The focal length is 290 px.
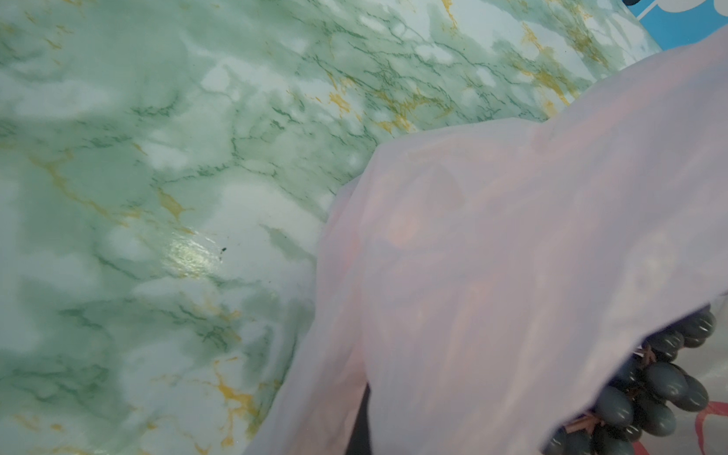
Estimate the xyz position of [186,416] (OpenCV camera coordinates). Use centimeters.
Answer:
(-6.8, 6.8, 12.1)

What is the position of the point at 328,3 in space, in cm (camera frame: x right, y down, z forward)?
(-2.1, -12.7, 17.3)

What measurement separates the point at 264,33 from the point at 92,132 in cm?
8.9

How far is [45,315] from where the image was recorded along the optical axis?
4.43 inches

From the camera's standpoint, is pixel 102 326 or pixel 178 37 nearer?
pixel 102 326

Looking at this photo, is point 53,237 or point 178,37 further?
point 178,37

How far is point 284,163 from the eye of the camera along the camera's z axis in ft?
0.490

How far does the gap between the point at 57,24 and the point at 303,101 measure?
10.1cm

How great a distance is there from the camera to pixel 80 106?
4.91 inches

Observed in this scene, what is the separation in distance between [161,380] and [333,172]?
0.360ft

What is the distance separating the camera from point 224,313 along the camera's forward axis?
131 millimetres

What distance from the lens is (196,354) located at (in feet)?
0.412

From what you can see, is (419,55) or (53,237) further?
(419,55)

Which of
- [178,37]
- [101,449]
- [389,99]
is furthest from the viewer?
[389,99]

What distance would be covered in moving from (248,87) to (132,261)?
89 mm

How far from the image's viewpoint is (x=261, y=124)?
148 millimetres

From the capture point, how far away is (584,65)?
261 millimetres

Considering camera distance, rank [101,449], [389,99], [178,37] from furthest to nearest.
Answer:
[389,99] > [178,37] > [101,449]

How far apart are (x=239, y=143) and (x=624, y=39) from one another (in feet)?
1.353

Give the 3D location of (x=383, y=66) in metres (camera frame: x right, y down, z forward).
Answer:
(0.012, -0.095, 0.179)

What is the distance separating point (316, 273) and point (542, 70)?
24.4 cm

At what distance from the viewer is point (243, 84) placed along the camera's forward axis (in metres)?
0.148

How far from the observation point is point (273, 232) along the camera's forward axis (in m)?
0.142
